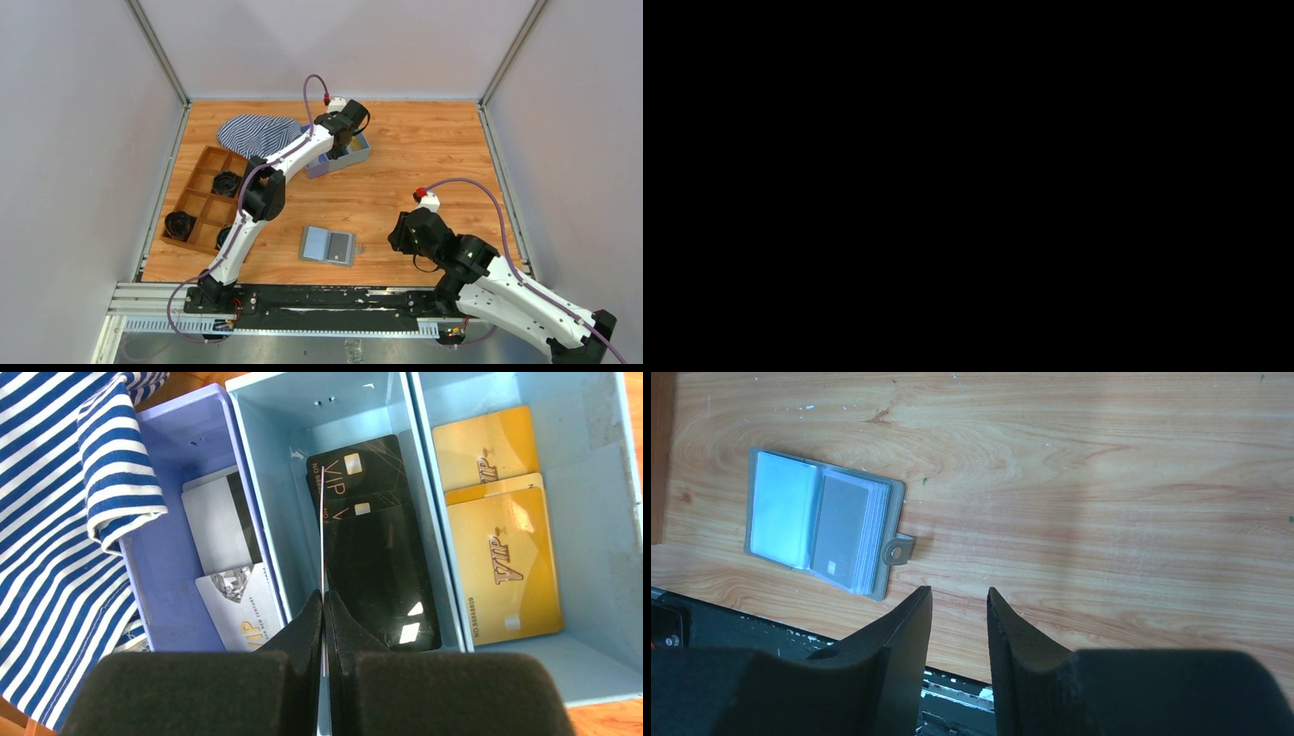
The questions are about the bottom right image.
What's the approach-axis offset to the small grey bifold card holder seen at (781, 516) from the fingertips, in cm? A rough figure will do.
I'd say 13 cm.
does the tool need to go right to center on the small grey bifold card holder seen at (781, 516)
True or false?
False.
